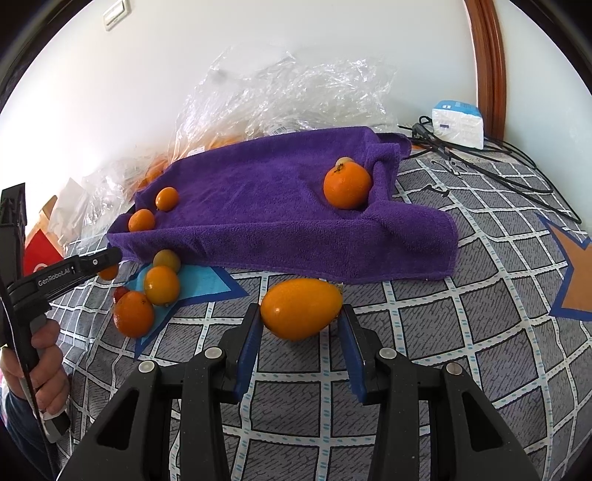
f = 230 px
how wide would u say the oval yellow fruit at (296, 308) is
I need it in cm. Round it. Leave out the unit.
4

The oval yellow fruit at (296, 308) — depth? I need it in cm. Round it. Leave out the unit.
10

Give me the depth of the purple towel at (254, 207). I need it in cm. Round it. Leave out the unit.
23

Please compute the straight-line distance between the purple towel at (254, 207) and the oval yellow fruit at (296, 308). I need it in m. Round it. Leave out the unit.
0.16

